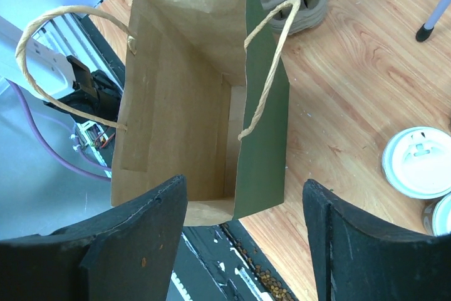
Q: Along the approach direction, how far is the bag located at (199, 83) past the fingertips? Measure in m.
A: roughly 0.231 m
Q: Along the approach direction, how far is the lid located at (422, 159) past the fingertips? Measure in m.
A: roughly 0.118 m
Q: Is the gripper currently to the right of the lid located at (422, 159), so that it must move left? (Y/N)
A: N
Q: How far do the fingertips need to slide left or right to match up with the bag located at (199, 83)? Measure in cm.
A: left 7.3 cm
